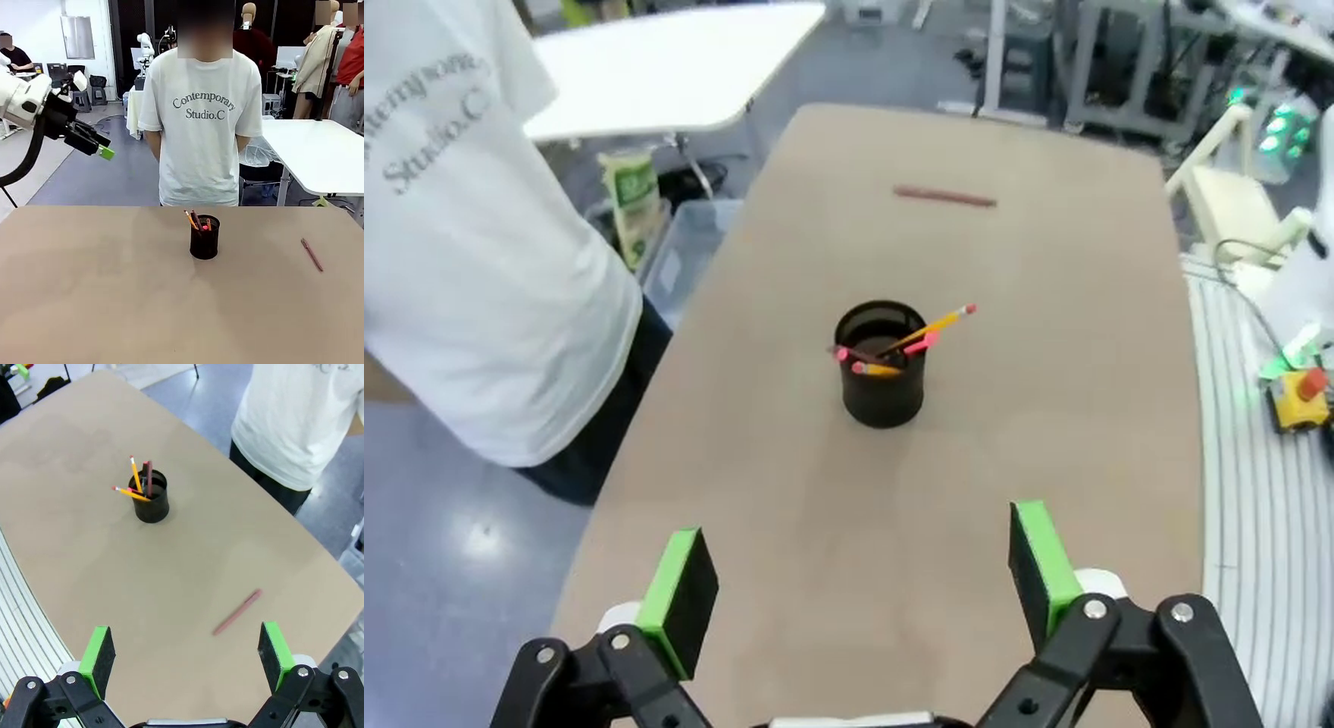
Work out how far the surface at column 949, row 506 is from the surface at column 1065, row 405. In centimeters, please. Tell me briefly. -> About 16.4 cm, straight-line.
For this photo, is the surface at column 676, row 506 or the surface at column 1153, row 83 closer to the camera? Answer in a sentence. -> The closer one is the surface at column 676, row 506.
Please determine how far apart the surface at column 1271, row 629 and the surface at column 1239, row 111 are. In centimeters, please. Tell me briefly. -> Roughly 106.7 cm.
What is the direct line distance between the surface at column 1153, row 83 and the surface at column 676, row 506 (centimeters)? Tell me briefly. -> 263.6 cm
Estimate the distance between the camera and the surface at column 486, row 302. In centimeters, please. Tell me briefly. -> Approximately 51.0 cm.
